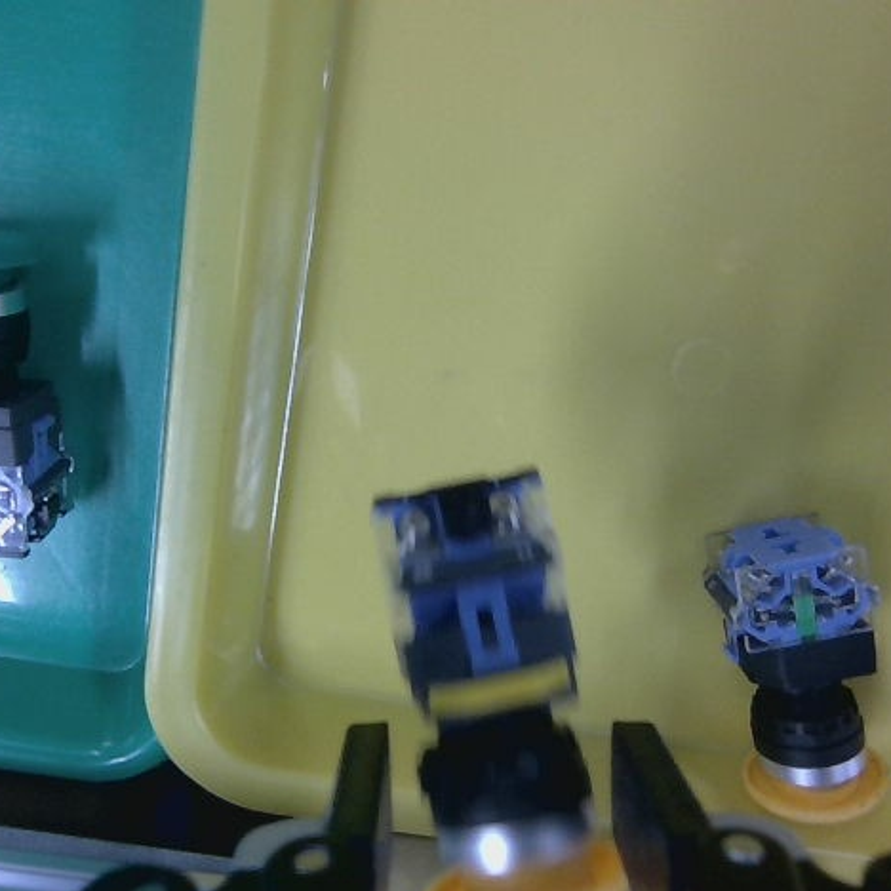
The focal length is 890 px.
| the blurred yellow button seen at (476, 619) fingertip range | 1.1 in |
